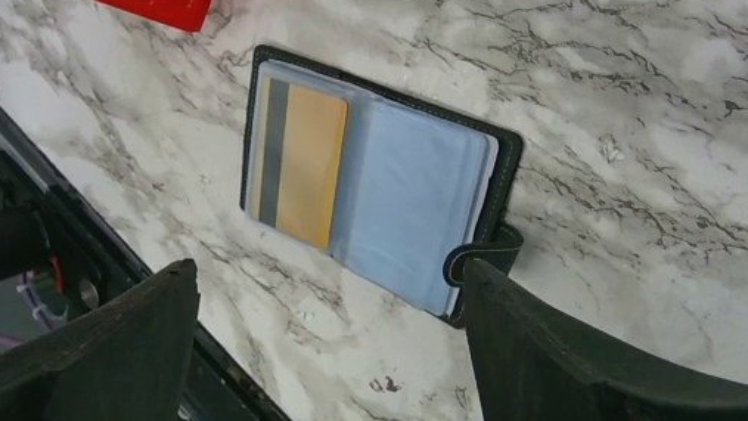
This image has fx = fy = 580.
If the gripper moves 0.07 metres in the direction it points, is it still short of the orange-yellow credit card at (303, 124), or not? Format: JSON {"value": true}
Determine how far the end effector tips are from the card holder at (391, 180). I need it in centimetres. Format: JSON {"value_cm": 14.1}
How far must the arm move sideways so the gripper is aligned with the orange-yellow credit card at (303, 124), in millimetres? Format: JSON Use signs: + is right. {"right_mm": -19}
